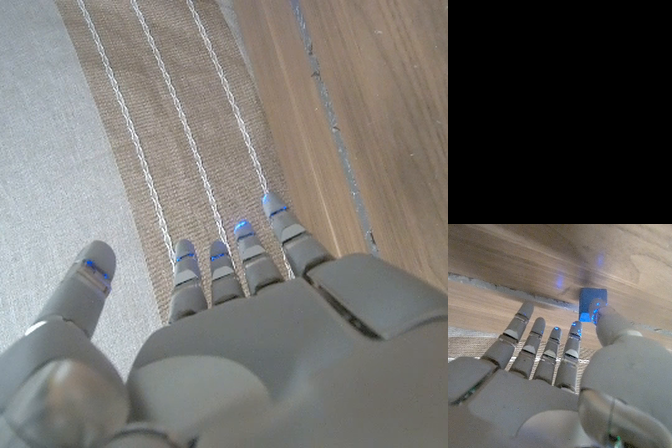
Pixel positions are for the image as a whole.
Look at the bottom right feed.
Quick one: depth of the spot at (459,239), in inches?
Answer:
4.1 inches
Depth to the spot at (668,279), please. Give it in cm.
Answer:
13.2 centimeters
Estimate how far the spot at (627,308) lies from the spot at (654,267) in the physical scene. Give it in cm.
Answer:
7.3 centimeters
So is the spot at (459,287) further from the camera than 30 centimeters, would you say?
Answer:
No
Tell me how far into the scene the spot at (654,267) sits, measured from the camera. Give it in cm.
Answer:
11.9 centimeters
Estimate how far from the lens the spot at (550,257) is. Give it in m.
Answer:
0.116 meters
